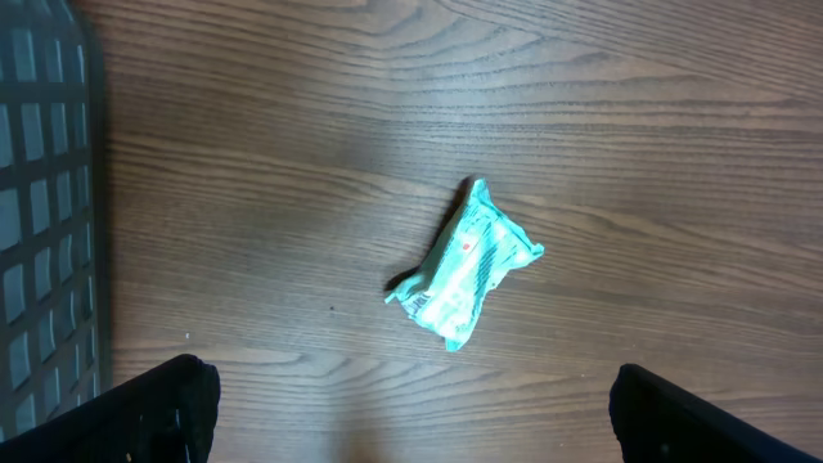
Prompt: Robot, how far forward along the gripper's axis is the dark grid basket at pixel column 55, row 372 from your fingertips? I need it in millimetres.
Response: 106 millimetres

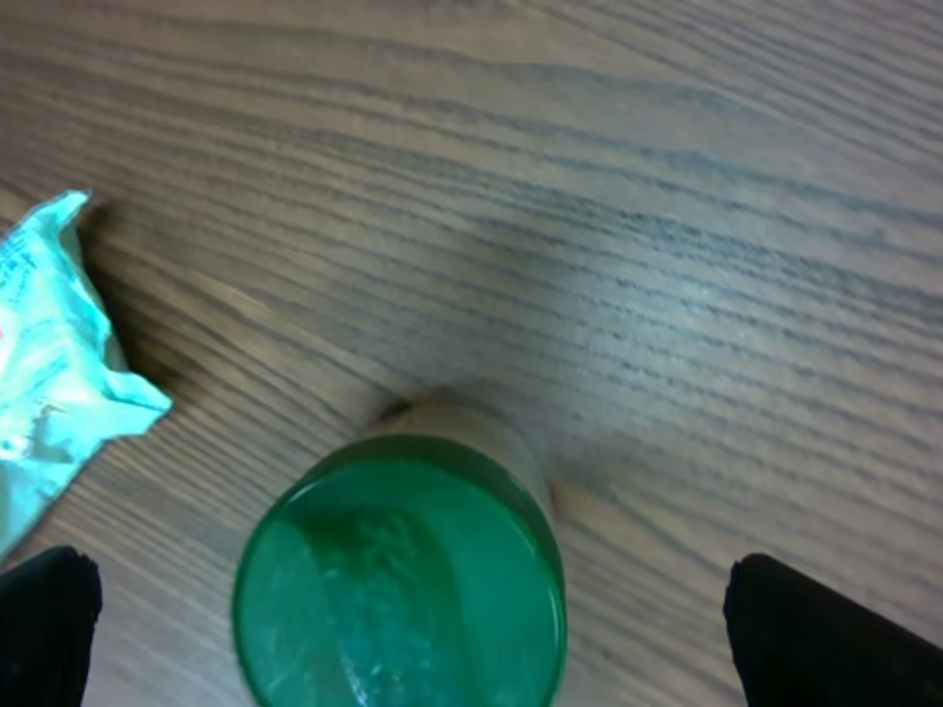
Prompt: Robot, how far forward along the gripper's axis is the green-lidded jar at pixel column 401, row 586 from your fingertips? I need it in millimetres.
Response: 15 millimetres

